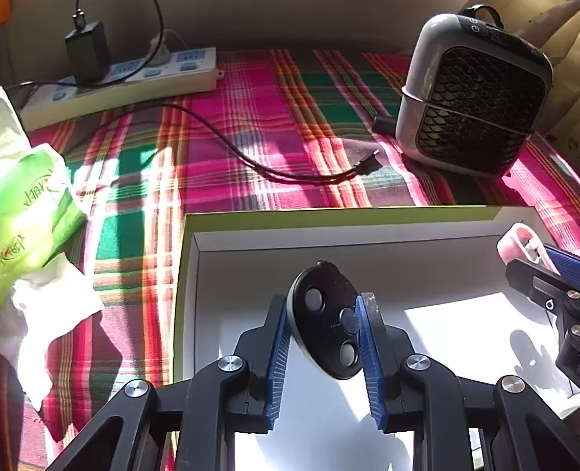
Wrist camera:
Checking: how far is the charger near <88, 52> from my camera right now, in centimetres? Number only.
24.7

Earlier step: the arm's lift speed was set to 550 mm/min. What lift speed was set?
550 mm/min

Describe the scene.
A black gripper holds a dark, round object with holes in it over a white tray or board with a green edge. The surface underneath is covered with a colourful plaid cloth. Around it are a power strip with a black plug, a dark cable, a grey device with a grille and a bright green packet.

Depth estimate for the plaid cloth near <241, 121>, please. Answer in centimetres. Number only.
27.0

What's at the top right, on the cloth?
It's a grey, box-shaped device with a black grille and a handle on top, like a small heater or speaker.

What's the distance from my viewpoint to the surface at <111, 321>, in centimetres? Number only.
15.8

